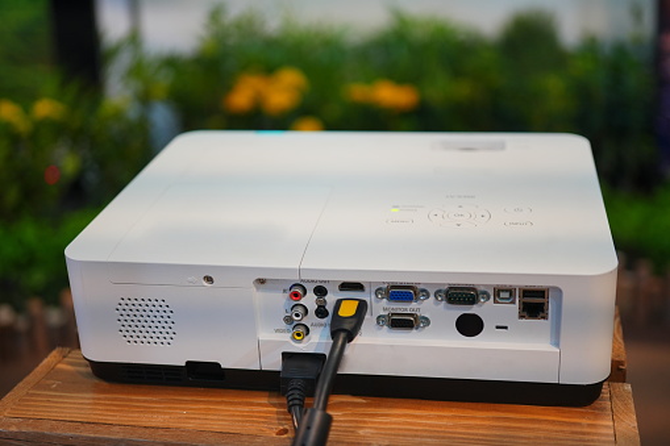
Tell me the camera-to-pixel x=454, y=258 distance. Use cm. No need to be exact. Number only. 81
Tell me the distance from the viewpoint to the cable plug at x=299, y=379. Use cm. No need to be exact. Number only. 83
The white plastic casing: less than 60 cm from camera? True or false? False.
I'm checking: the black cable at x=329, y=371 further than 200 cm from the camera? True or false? False.
